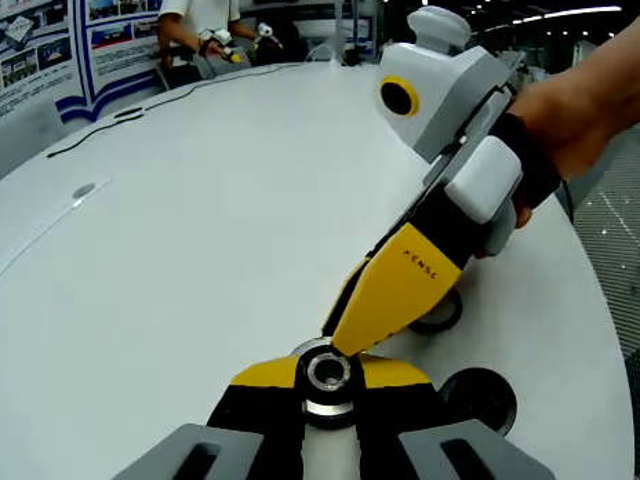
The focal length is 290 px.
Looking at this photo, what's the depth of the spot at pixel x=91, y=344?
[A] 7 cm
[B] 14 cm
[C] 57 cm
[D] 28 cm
[B] 14 cm
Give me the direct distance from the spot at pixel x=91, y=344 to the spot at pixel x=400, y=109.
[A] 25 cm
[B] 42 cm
[A] 25 cm
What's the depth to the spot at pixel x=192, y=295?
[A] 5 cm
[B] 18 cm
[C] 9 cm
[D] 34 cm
[B] 18 cm
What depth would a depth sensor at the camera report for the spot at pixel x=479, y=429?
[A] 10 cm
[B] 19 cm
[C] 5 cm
[C] 5 cm
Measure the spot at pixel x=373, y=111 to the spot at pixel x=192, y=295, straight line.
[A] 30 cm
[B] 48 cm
[B] 48 cm
